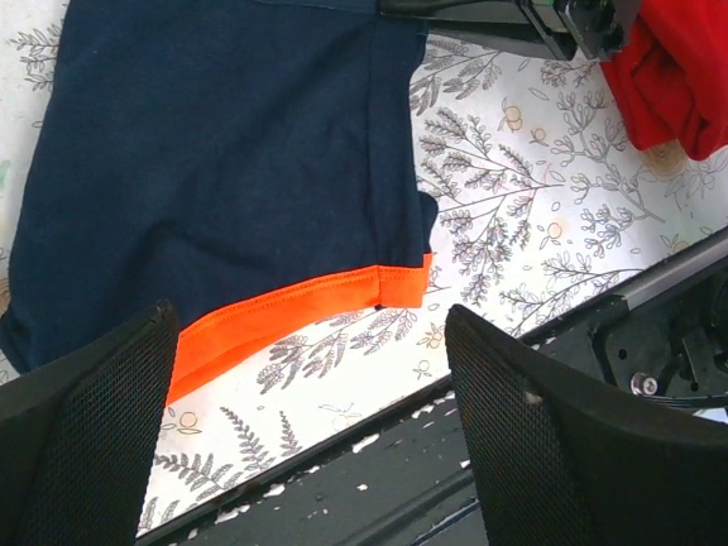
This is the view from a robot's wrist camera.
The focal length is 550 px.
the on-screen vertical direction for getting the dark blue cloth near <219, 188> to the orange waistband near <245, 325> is down
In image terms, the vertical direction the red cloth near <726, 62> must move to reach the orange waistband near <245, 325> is down.
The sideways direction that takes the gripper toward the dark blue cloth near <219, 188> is left.
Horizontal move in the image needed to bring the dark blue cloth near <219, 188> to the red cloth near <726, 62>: right.
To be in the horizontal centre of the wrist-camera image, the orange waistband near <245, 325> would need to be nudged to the right.
